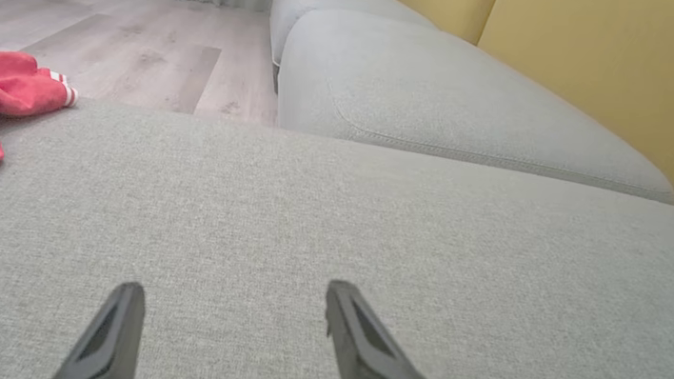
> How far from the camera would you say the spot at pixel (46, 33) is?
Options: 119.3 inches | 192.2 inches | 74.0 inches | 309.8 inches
74.0 inches
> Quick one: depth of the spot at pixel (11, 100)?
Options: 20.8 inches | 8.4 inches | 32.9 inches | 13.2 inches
13.2 inches
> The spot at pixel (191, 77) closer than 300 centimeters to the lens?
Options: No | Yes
Yes
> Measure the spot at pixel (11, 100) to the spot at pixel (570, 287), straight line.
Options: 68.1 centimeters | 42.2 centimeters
42.2 centimeters
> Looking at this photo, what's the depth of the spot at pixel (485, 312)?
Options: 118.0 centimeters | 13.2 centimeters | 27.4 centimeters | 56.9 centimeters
27.4 centimeters
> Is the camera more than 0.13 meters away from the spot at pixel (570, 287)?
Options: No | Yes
Yes
